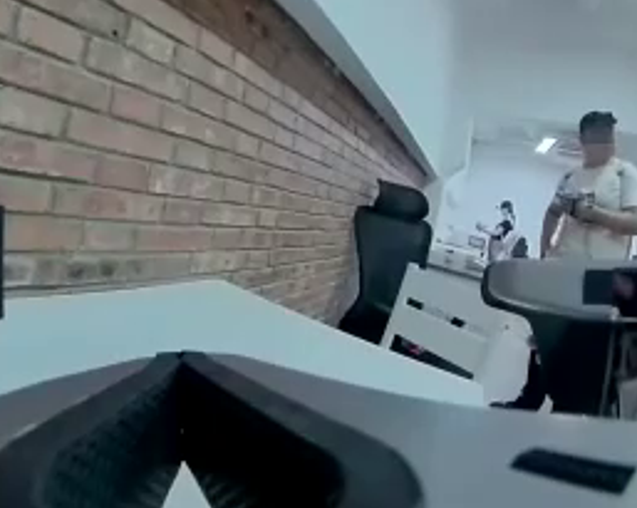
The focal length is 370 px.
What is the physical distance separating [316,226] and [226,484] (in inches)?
51.72

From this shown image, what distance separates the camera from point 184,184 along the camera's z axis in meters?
0.700

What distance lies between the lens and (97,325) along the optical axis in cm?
47.5

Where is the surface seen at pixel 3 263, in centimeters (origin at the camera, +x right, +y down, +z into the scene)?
(-42.0, 3.7, 39.8)

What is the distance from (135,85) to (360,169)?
4.317 ft

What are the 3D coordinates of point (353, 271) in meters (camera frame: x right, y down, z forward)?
(0.177, 0.089, 2.047)

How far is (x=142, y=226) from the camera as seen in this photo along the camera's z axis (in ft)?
2.058

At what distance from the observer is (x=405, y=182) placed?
2.821 meters

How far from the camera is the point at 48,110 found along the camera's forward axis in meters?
0.387

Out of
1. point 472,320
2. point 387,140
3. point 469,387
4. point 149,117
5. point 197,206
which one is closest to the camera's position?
point 149,117

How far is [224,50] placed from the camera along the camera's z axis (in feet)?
2.272

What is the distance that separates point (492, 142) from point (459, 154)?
10.678 feet

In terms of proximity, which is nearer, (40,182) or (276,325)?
(40,182)

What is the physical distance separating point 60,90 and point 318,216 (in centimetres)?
106.7

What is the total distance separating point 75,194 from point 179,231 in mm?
269

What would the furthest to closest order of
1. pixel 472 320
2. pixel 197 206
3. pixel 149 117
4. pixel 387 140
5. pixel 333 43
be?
1. pixel 387 140
2. pixel 472 320
3. pixel 333 43
4. pixel 197 206
5. pixel 149 117

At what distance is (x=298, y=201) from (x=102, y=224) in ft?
2.425

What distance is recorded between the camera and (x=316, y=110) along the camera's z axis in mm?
1162

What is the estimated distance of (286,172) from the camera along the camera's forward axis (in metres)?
1.081

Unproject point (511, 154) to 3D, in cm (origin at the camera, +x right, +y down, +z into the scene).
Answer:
(321.4, -144.7, 617.6)

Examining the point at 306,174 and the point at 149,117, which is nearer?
the point at 149,117

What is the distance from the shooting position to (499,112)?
131.91 inches

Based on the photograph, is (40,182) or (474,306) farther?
(474,306)
